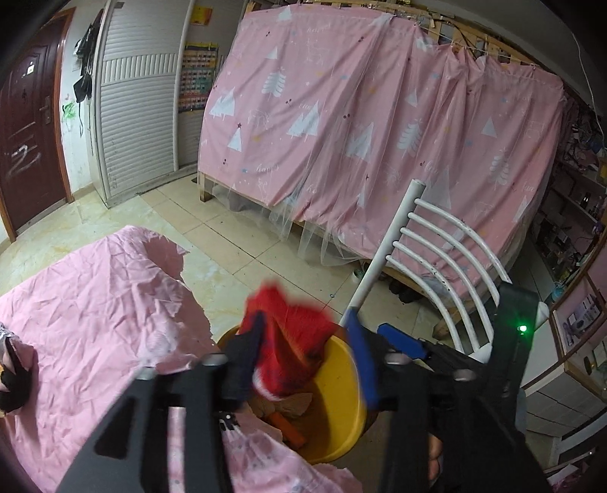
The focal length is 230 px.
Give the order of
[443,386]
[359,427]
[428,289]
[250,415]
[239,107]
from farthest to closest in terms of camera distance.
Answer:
[239,107] > [428,289] > [359,427] > [250,415] > [443,386]

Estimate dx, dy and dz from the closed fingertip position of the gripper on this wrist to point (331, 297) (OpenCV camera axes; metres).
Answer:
(0.146, 0.176, 1.127)

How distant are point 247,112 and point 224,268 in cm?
93.3

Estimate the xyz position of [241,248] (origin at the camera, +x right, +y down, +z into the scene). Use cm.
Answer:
(-39.0, -6.1, 139.4)

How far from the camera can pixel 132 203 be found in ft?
4.954

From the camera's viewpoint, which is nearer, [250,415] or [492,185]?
[250,415]

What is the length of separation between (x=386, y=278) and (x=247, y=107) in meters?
1.365

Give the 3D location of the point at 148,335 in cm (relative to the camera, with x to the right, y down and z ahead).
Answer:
(-14.4, 7.1, 17.2)

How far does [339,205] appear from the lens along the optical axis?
3.849 ft

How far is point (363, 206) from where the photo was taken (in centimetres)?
115.6

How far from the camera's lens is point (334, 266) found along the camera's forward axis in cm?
143.9

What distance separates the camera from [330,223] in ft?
3.834

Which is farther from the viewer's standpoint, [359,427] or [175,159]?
[175,159]

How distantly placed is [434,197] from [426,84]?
0.565 metres

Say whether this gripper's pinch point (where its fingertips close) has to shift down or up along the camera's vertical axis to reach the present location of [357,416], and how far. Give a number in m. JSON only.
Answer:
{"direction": "down", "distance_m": 0.180}

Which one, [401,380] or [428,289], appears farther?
[428,289]

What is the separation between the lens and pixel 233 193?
1.568 metres

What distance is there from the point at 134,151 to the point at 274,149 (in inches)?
48.85

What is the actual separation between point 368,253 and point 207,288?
2.736 feet

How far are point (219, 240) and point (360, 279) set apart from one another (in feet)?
2.941

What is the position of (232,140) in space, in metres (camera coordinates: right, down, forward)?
(-0.449, -0.733, 1.266)

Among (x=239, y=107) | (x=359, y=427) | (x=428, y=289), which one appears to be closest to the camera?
(x=359, y=427)

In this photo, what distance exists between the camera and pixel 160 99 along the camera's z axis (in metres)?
1.268

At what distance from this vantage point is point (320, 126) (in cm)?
103.7

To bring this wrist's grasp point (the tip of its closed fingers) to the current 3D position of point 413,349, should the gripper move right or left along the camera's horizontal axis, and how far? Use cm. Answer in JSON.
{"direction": "right", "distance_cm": 10.4}

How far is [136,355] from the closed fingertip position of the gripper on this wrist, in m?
0.155

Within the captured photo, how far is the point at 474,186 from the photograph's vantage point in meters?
0.828
